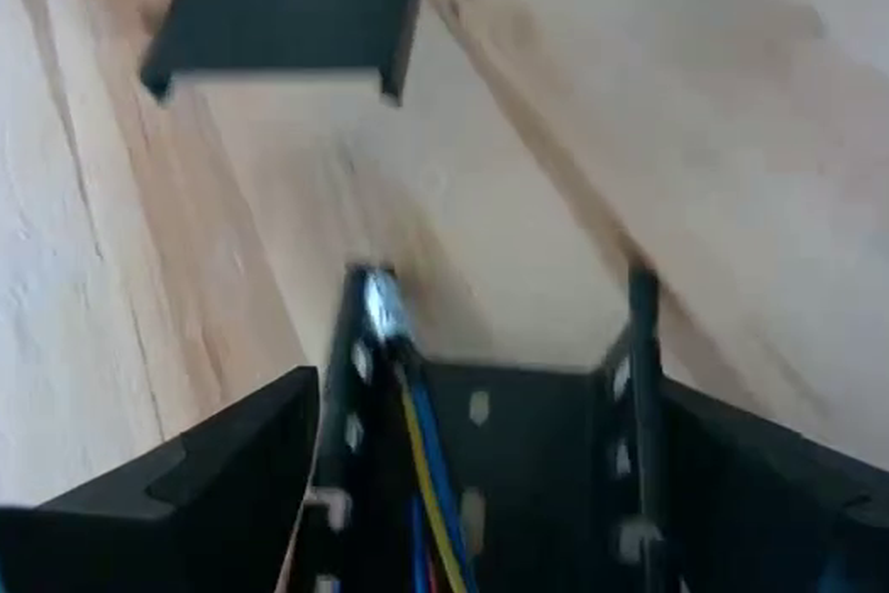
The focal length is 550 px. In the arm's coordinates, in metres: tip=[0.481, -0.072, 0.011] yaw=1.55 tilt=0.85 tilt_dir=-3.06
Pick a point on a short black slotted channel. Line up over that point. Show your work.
Short black slotted channel: at (480, 443)
Going straight down, the gripper lands at: (469, 412)
Gap right in the picture ≈ 0.002 m
Gap up in the picture ≈ -0.007 m
Picture right, in the arm's axes = (cos(yaw), sin(yaw)) = (cos(1.55), sin(1.55)) = (0.021, 1.000)
Picture up, in the arm's axes = (-sin(yaw), cos(yaw)) = (-1.000, 0.021)
Move = gap right × picture right + gap up × picture up = 0.002 × (0.021, 1.000) + (-0.007) × (-1.000, 0.021) = (0.007, 0.002) m
New position = tip + move = (0.481, -0.072) + (0.007, 0.002) = (0.488, -0.070) m
Distance to move = √(0.007² + 0.002²) = 0.007 m
Lined up to begin with (within 0.02 m)? 0.007 < 0.02, so yes
